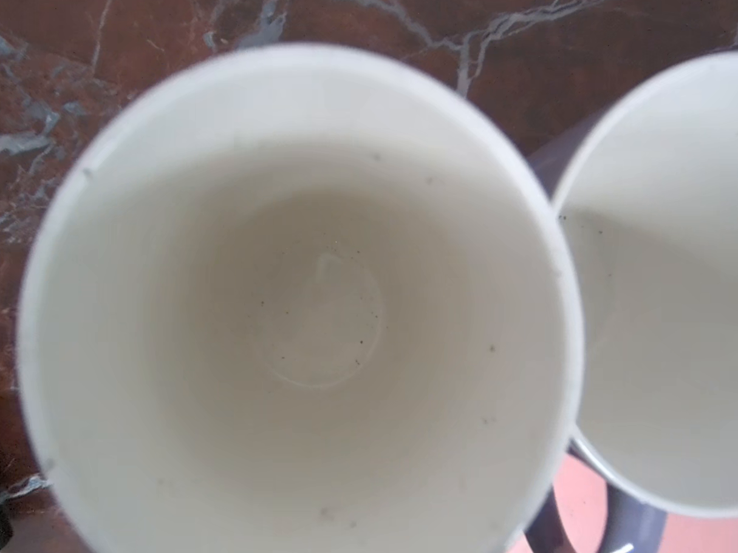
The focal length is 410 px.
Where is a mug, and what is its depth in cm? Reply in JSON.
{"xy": [737, 192], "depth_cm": 10.3}
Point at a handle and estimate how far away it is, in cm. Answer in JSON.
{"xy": [632, 538], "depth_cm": 9.8}
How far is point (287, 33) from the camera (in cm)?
15.5
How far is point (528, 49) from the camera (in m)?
0.162
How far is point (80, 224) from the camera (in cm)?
5.9
